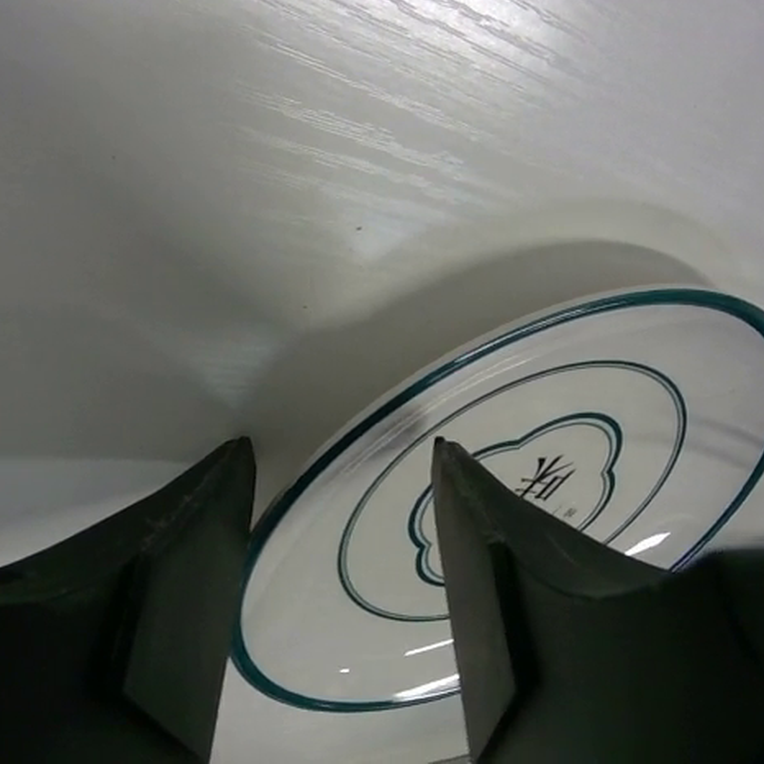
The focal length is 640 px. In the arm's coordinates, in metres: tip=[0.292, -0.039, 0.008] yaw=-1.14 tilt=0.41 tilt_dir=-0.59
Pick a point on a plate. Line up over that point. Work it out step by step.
Plate: at (630, 410)
Going straight down, the gripper lands at: (334, 440)
Error right in the picture ≈ 0.087 m
Error up in the picture ≈ -0.016 m, ignoring height (the point only appears above the landing spot because of the viewpoint)
Picture right, in the arm's axes = (cos(yaw), sin(yaw)) = (cos(-1.14), sin(-1.14)) = (0.418, -0.909)
Picture up, in the arm's axes = (-sin(yaw), cos(yaw)) = (0.909, 0.418)
Move = error right × picture right + error up × picture up = 0.087 × (0.418, -0.909) + (-0.016) × (0.909, 0.418) = (0.022, -0.086) m
New position = tip + move = (0.292, -0.039) + (0.022, -0.086) = (0.314, -0.125) m
Distance to move = √(0.022² + (-0.086)²) = 0.089 m
Lined up before the move (within 0.02 m)? 0.089 ≥ 0.02, so no
